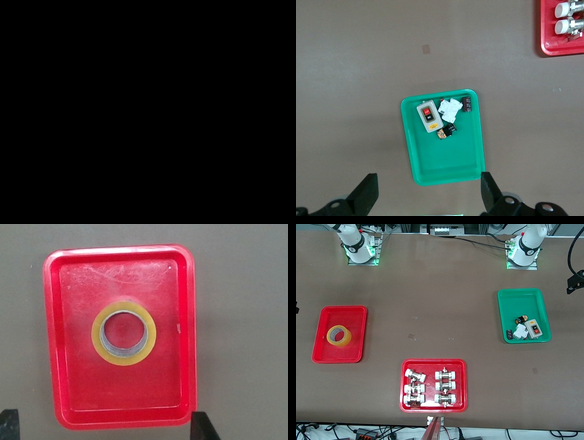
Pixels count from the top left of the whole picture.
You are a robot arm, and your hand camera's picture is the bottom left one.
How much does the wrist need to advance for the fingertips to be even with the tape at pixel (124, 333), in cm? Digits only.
39
